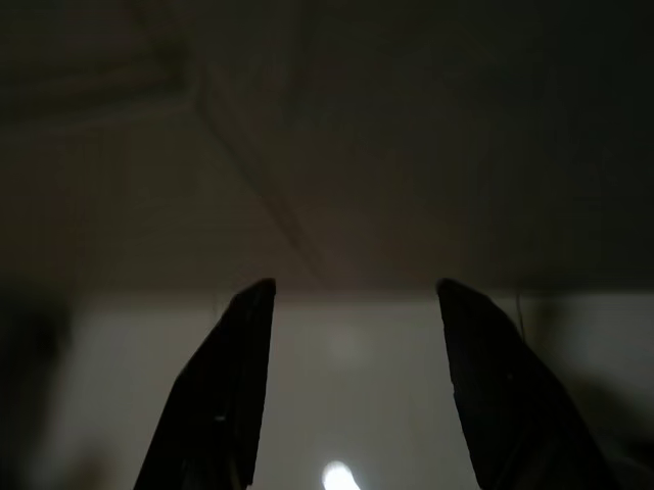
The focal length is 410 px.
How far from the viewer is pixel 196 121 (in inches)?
11.71

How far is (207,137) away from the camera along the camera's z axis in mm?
314

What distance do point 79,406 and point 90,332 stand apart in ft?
0.502

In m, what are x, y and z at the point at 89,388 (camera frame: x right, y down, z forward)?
(-0.498, 0.300, 0.847)

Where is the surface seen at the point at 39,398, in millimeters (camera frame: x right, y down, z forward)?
(-609, 325, 856)

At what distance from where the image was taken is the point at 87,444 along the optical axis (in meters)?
0.835

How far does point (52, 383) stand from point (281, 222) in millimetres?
747

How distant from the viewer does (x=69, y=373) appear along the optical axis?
0.861m

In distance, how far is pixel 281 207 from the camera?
419 mm

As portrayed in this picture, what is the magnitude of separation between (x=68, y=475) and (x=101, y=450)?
0.271 feet

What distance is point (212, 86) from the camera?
26.6 cm

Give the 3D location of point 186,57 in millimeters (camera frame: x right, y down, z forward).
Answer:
(-85, -112, 244)

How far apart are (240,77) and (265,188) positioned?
0.138m

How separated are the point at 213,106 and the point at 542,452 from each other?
27.8 cm

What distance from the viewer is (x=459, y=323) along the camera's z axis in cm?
9.0

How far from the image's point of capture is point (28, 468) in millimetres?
833

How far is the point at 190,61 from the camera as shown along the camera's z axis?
0.248m

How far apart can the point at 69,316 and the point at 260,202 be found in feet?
2.329
